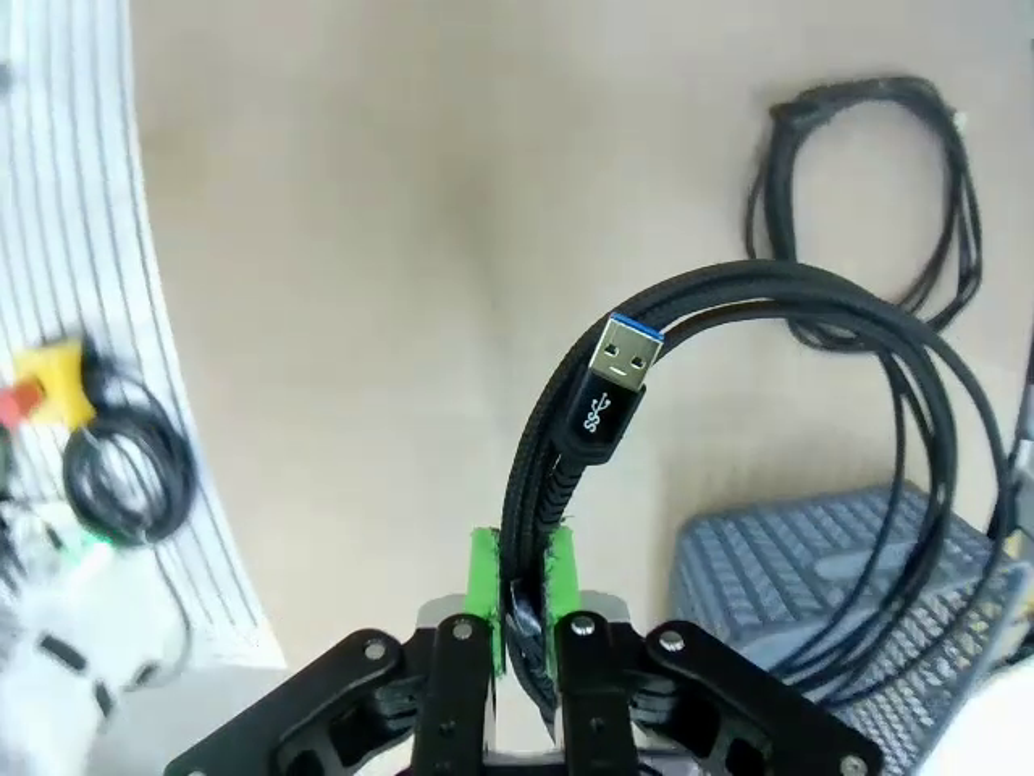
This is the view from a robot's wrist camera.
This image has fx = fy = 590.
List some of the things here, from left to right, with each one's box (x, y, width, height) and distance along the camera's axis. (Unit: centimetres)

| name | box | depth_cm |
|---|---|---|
| coiled black cable | [63, 365, 134, 181] | 47.7 |
| gray plastic basket | [670, 487, 361, 289] | 27.8 |
| coiled black cable | [743, 76, 239, 275] | 27.8 |

